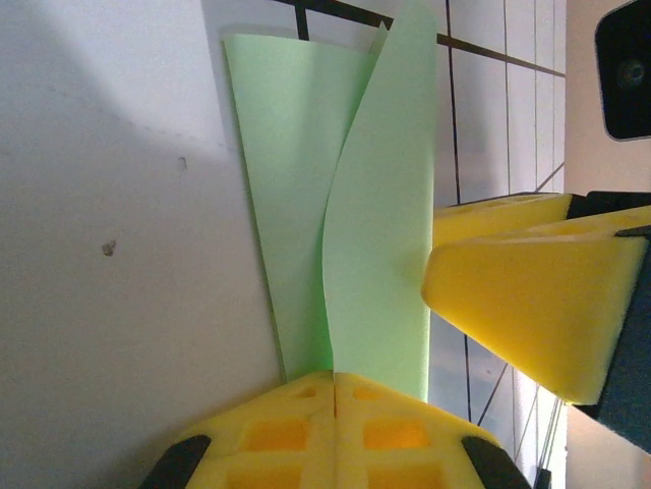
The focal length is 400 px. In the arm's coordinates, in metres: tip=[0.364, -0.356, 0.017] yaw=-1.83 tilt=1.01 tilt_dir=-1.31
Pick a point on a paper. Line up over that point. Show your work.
Paper: pixel (378, 234)
Going straight down, the gripper lands at: (301, 385)
Offset right in the picture ≈ 0.012 m
Offset up in the picture ≈ 0.037 m
Picture right, in the arm's axes = (cos(yaw), sin(yaw)) = (cos(-1.83), sin(-1.83)) = (-0.256, -0.967)
Picture up, in the arm's axes = (-sin(yaw), cos(yaw)) = (0.967, -0.256)
Move = offset right · picture right + offset up · picture up = 0.012 · (-0.256, -0.967) + 0.037 · (0.967, -0.256) = (0.033, -0.021) m
New position = tip + move = (0.364, -0.356) + (0.033, -0.021) = (0.397, -0.377) m
Length of the move = √(0.033² + (-0.021)²) = 0.039 m
Lined up before the move (within 0.02 m)? 0.039 ≥ 0.02, so no
